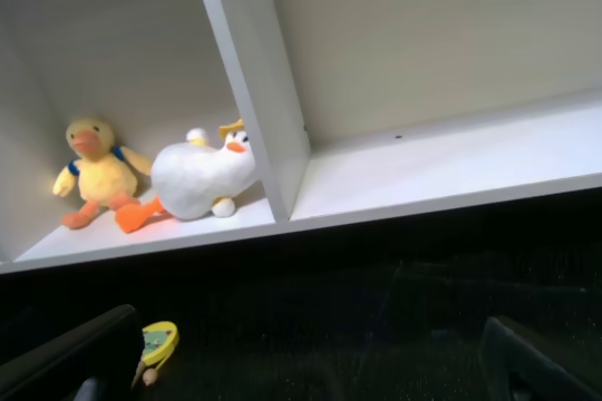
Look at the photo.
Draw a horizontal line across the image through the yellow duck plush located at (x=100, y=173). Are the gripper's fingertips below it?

Yes.

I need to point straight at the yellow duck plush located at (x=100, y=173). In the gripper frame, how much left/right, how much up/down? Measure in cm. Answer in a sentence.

It's 27 cm left and 10 cm down in the gripper's frame.

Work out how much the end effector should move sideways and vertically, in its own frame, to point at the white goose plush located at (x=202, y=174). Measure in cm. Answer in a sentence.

The alignment correction needed for the white goose plush located at (x=202, y=174) in gripper coordinates is 11 cm left and 6 cm down.

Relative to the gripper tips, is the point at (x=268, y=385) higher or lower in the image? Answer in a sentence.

The point at (x=268, y=385) is lower in the image.

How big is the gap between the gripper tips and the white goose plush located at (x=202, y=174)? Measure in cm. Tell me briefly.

27 cm.

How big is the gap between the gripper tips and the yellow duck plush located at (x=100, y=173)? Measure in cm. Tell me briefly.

43 cm.

